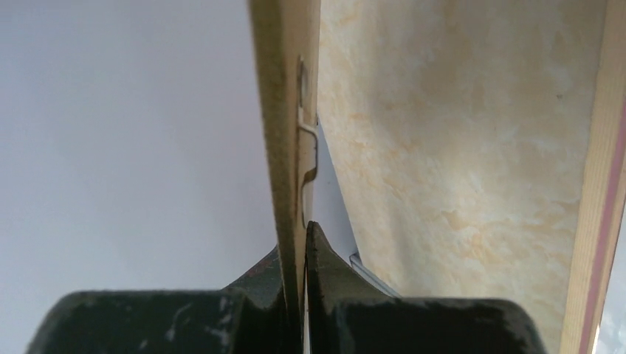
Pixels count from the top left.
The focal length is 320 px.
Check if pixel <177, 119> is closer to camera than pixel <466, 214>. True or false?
False
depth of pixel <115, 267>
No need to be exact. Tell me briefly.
The distance between the lens and pixel <115, 267> is 612 millimeters.
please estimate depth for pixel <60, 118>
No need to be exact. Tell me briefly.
Pixel <60, 118> has a depth from the camera of 530 millimeters.
